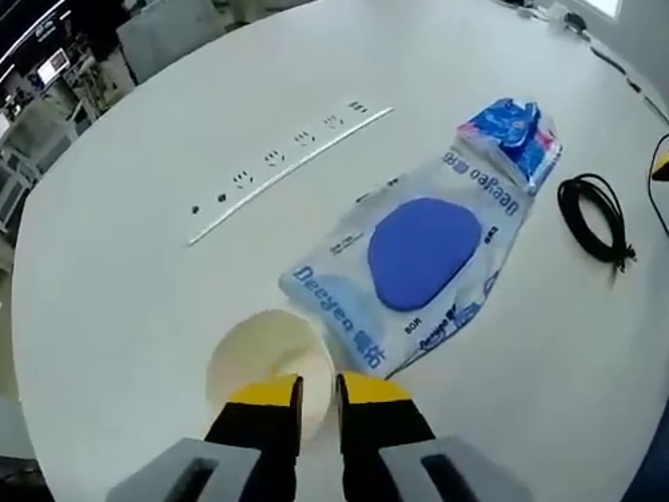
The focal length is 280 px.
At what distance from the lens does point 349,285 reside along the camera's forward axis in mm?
206

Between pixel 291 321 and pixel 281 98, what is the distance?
33.6 centimetres

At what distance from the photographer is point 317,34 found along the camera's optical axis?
46.5 cm

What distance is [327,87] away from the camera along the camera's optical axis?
0.350m

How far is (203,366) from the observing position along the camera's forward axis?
20.2cm

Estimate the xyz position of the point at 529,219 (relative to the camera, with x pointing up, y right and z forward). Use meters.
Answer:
(0.031, 0.192, 0.228)

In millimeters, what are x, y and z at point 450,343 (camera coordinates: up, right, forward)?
(-69, 88, 192)

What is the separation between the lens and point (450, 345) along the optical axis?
0.626 feet

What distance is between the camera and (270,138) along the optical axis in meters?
0.311

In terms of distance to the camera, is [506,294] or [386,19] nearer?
[506,294]

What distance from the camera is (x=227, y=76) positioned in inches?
16.37

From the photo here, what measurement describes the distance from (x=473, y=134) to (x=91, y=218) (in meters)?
0.523

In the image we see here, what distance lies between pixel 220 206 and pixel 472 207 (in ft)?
0.803

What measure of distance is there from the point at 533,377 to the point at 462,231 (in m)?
0.138

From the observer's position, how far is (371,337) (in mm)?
191

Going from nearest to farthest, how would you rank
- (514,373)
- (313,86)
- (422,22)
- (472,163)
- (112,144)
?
(514,373) → (472,163) → (313,86) → (112,144) → (422,22)

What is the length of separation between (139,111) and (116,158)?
14.8cm

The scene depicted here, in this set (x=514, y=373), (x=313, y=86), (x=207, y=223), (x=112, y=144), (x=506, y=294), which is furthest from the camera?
(x=112, y=144)

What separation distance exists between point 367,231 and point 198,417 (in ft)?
0.685

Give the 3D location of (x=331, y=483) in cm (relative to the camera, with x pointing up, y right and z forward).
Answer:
(-16.9, 0.1, 15.3)

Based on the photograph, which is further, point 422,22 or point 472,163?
point 422,22

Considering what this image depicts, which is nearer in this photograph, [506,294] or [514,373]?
[514,373]

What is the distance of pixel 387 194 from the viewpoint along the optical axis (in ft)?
0.781
